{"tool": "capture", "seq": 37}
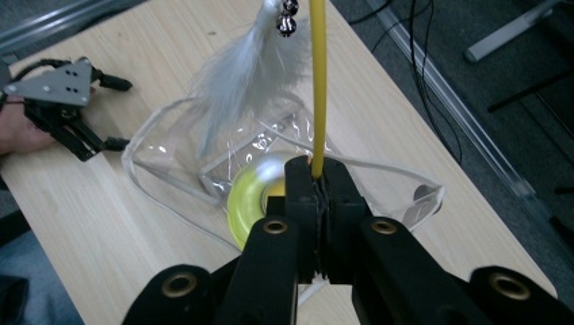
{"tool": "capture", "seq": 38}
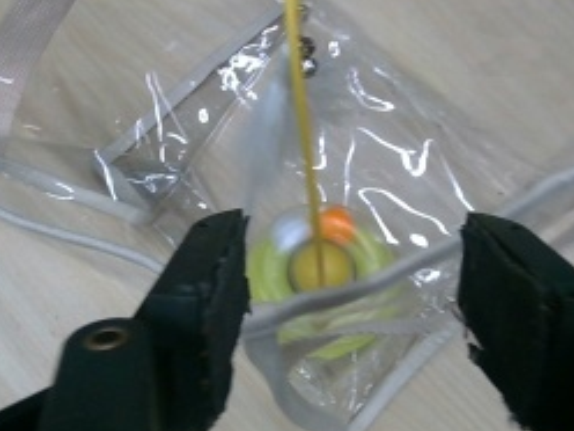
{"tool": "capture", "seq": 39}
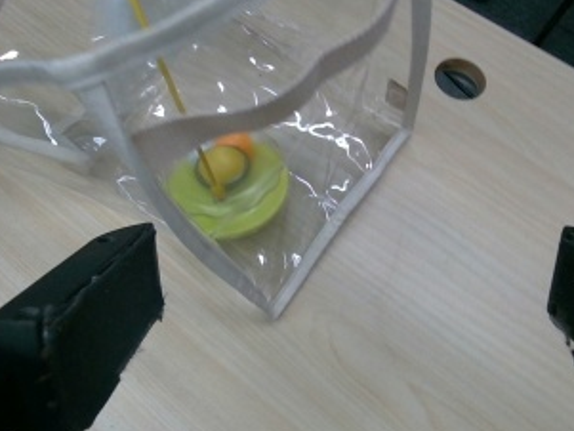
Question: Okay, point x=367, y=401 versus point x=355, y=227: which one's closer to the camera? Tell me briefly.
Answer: It looks like point x=367, y=401 is nearer.

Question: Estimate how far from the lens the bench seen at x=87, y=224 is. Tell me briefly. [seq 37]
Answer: Approximately 42.5cm.

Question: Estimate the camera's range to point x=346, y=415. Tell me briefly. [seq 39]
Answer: Roughly 28.1cm from the viewpoint.

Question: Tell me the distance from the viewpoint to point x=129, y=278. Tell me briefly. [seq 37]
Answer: Depth: 41.5cm.

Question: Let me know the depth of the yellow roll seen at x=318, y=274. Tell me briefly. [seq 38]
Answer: It's 31.3cm away.

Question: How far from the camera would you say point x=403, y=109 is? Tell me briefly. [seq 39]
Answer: Point x=403, y=109 sits about 32.9cm away.

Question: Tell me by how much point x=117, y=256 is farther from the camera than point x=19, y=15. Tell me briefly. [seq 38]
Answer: By about 6.3cm.

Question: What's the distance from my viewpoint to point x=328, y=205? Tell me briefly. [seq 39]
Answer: Depth: 33.4cm.

